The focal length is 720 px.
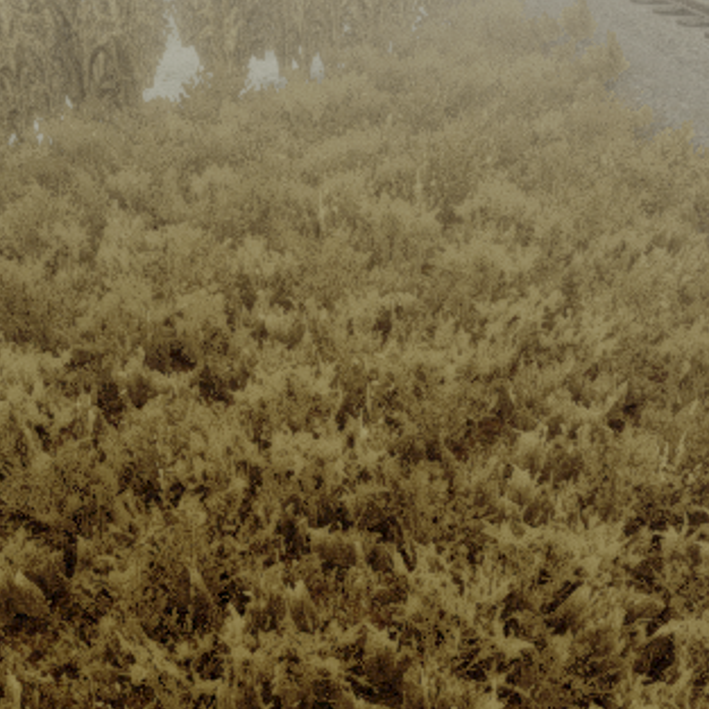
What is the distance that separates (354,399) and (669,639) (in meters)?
2.15

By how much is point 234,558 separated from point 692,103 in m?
8.71

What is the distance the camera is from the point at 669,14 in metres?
13.6

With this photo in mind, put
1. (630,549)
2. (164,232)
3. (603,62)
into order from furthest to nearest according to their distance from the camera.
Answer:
(603,62), (164,232), (630,549)

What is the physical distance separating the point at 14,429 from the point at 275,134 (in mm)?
5802

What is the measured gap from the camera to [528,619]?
312 centimetres

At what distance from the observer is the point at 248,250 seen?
5.93m

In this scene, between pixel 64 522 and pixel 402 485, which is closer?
pixel 64 522

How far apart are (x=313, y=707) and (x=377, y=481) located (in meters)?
1.29

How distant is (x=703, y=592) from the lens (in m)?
3.49

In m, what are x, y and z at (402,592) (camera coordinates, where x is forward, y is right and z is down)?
(3.68, 0.23, 1.23)

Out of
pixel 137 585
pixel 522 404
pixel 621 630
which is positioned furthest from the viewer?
pixel 522 404

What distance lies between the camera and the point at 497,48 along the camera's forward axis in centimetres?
1197

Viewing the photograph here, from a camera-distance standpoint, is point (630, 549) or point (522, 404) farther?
point (522, 404)

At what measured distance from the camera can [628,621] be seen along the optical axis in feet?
11.6

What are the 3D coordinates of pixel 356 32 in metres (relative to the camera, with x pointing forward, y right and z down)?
(13.64, -0.13, -5.34)

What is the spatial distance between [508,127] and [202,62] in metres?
7.31

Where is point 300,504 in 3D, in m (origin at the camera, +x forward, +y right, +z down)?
(3.87, -0.31, 0.82)

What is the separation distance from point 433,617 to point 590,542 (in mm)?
804

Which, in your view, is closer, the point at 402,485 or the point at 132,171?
the point at 402,485

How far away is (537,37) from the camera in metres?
13.7

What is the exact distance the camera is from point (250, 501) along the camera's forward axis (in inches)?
149

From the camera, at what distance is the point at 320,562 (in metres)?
3.42
